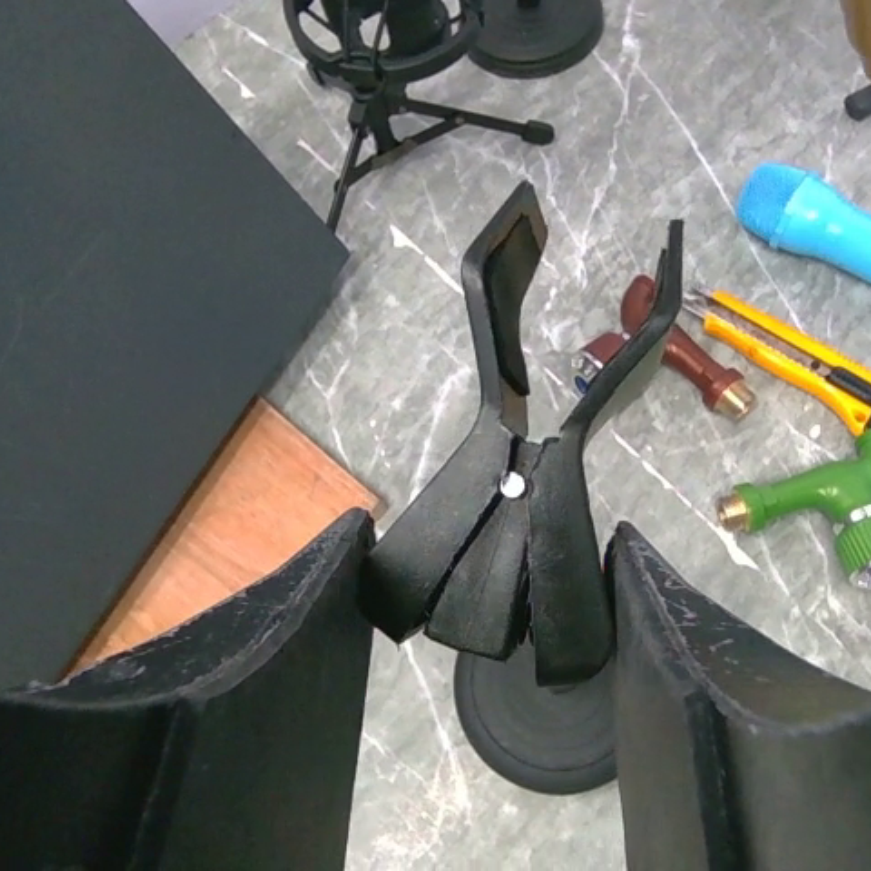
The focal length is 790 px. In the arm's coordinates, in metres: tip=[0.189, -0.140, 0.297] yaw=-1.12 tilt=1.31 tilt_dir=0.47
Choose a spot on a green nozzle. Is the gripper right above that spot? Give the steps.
Green nozzle: pixel (839, 489)
Where the gripper would land: (497, 532)
Gap right in the image ≈ 0.149 m
Gap up in the image ≈ 0.103 m
Image right, in the arm's axes = (cos(yaw), sin(yaw)) = (cos(-1.12), sin(-1.12)) = (0.436, -0.900)
Image up, in the arm's axes = (-sin(yaw), cos(yaw)) = (0.900, 0.436)
Move = gap right × image right + gap up × image up = 0.149 × (0.436, -0.900) + 0.103 × (0.900, 0.436) = (0.158, -0.089) m
Goal = tip + move = (0.189, -0.140) + (0.158, -0.089) = (0.347, -0.229) m
Length of the move = √(0.158² + (-0.089)²) = 0.181 m
Lined up (within 0.02 m)? 0.181 ≥ 0.02, so no
